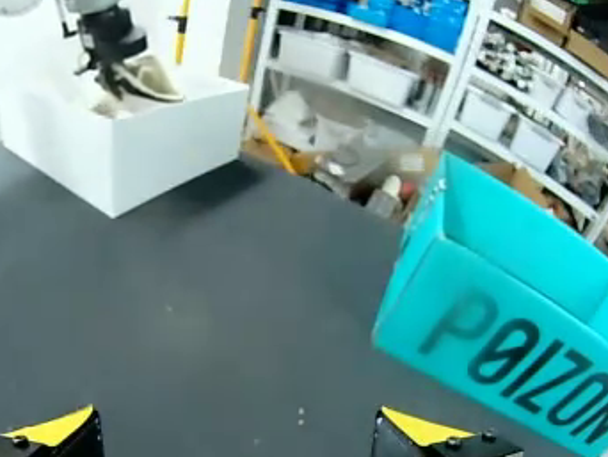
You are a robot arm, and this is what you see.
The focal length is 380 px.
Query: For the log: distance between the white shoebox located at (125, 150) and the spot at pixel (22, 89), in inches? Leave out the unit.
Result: 9.9
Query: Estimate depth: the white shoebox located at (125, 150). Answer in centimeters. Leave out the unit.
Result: 42.6
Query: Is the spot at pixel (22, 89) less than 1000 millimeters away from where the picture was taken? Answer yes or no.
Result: Yes.
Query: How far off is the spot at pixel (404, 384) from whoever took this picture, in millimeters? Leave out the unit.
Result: 371
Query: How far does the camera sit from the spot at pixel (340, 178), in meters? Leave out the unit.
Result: 1.828
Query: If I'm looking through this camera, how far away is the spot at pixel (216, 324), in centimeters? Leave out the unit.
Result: 36.8
